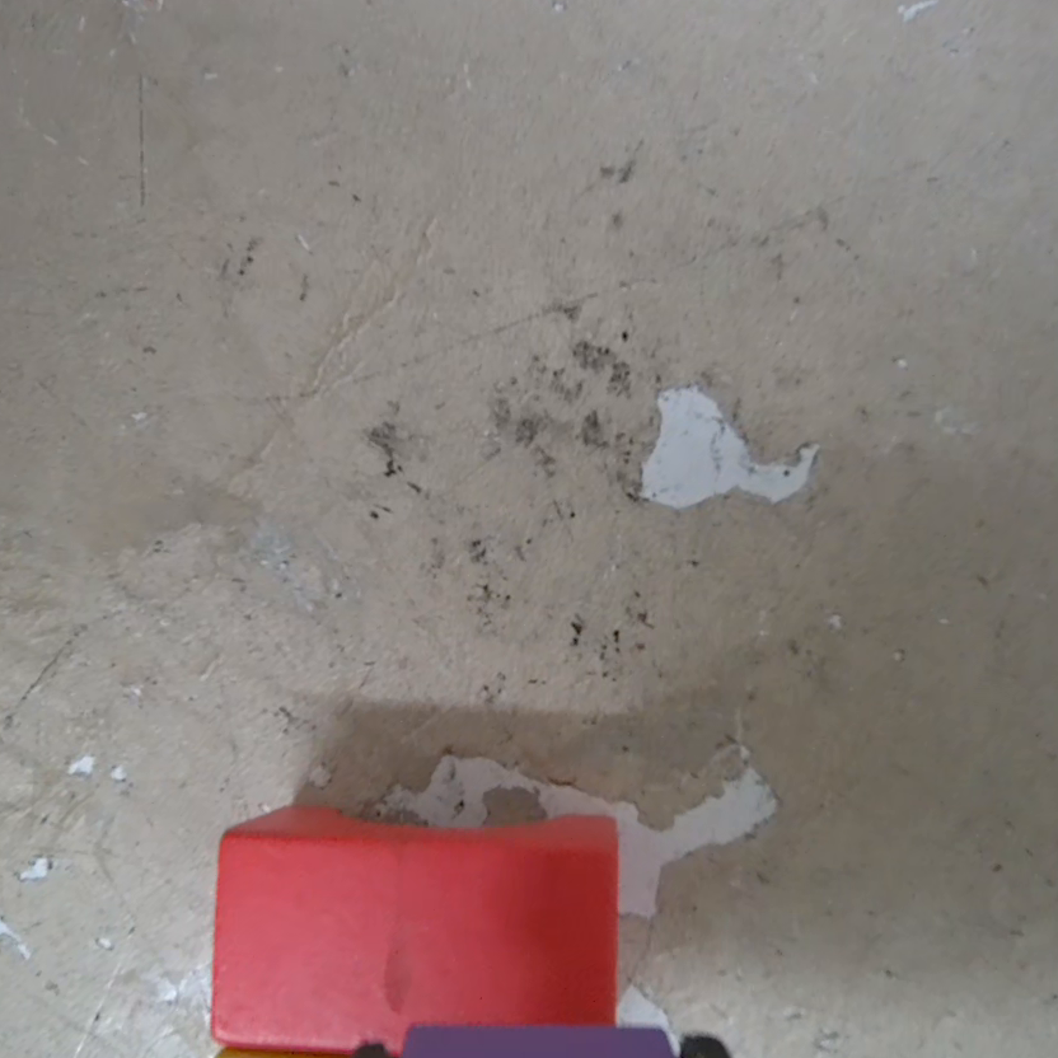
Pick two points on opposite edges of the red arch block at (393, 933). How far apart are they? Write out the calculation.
Real size ~ 6.0 cm
Opposite edges: (215, 928), (618, 940)
Size in the image = sqrt((618 - 215)**2 + (940 - 928)**2) = 403 px
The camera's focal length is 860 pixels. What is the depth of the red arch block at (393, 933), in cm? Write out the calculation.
Distance = focal length * real size / size in the image = 860 * 6.0 / 403 = 12.8 cm
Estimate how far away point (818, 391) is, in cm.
15.7
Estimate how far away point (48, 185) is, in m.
0.173
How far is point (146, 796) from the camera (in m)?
0.162
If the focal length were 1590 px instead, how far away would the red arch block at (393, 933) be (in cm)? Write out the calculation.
Distance = focal length * real size / size in the image = 1590 * 6.0 / 403 = 23.7 cm
